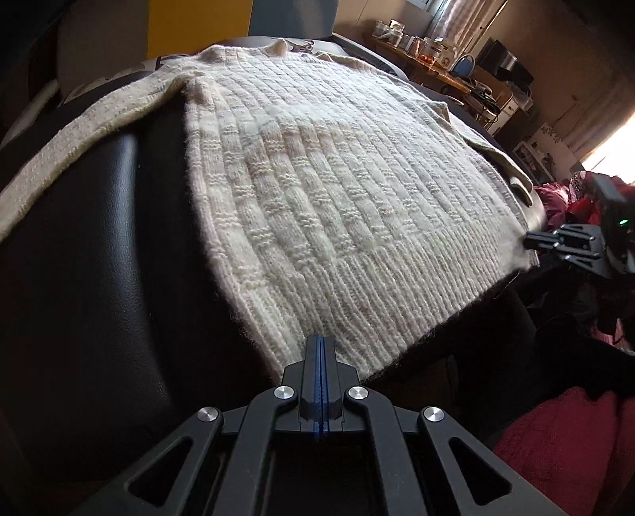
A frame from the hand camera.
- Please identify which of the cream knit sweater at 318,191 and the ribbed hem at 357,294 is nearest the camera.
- The ribbed hem.
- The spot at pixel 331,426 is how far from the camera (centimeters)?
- 7 centimeters.
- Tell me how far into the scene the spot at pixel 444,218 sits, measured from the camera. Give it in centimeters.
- 17 centimeters.
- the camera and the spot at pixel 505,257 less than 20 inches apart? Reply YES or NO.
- YES.
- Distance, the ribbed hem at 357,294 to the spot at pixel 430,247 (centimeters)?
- 7 centimeters.
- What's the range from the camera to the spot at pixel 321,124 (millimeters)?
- 180 millimeters.
